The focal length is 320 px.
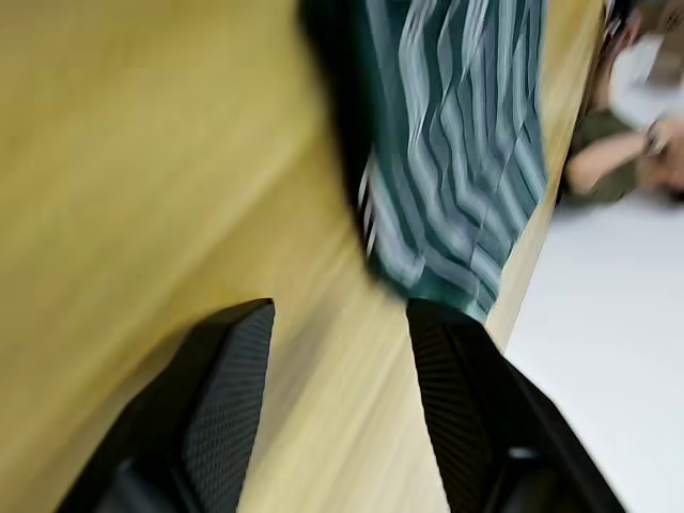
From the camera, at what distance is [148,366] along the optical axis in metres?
0.08

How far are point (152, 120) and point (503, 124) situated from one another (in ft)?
0.76

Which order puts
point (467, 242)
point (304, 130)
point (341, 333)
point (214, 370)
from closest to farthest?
point (214, 370) → point (304, 130) → point (341, 333) → point (467, 242)

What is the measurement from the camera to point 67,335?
0.212 ft

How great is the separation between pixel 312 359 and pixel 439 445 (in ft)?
0.21

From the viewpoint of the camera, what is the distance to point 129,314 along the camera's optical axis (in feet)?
0.24

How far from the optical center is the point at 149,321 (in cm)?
7.6

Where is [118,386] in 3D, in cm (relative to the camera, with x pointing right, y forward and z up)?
(-5.1, 7.4, -2.5)

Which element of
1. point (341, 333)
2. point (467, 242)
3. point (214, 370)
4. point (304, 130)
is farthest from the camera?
point (467, 242)

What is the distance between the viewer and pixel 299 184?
0.10 metres

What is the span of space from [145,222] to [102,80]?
0.03m

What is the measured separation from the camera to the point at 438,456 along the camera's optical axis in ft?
0.25

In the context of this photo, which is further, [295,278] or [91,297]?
[295,278]

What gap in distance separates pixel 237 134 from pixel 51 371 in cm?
6.7

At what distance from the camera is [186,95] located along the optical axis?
7.2cm

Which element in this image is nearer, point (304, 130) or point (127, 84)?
point (127, 84)

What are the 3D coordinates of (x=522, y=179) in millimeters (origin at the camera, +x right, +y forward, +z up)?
(153, 275, 82)

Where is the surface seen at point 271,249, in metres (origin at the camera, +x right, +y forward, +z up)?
(-0.022, 0.101, 0.008)

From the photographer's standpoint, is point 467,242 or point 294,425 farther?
point 467,242

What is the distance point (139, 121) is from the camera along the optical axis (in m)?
0.07

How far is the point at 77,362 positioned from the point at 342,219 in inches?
3.49

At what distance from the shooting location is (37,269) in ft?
0.19

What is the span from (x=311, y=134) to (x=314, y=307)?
0.06m
